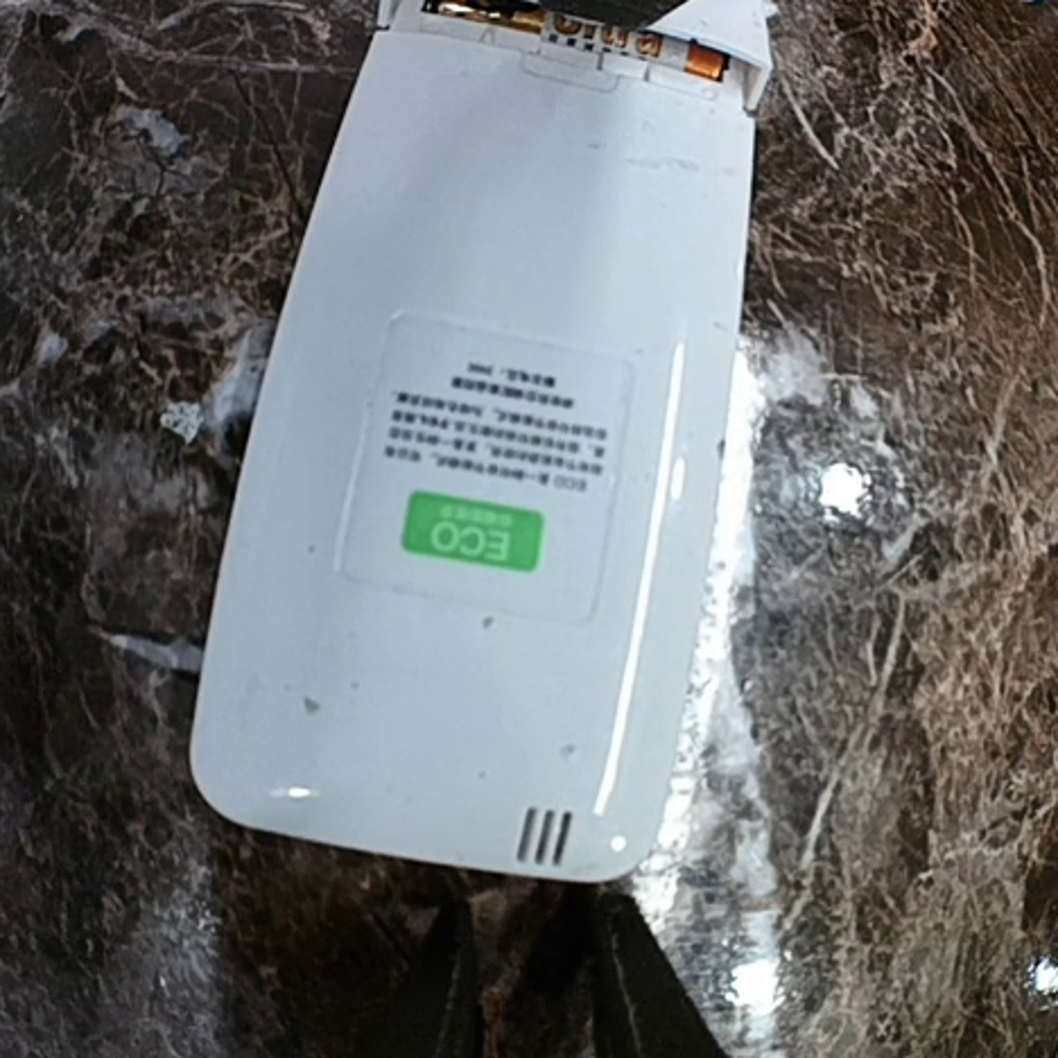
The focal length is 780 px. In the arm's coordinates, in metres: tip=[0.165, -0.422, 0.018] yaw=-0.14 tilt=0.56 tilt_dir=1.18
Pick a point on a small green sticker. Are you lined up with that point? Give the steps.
Small green sticker: pixel (453, 527)
Where the gripper would land: (534, 916)
Gap right in the picture ≈ -0.011 m
Gap up in the picture ≈ 0.052 m
Picture right, in the arm's axes = (cos(yaw), sin(yaw)) = (cos(-0.14), sin(-0.14)) = (0.990, -0.140)
Picture up, in the arm's axes = (-sin(yaw), cos(yaw)) = (0.140, 0.990)
Move = gap right × picture right + gap up × picture up = -0.011 × (0.990, -0.140) + 0.052 × (0.140, 0.990) = (-0.004, 0.053) m
New position = tip + move = (0.165, -0.422) + (-0.004, 0.053) = (0.161, -0.369) m
Length of the move = √((-0.004)² + 0.053²) = 0.053 m
Lined up (within 0.02 m)? 0.053 ≥ 0.02, so no
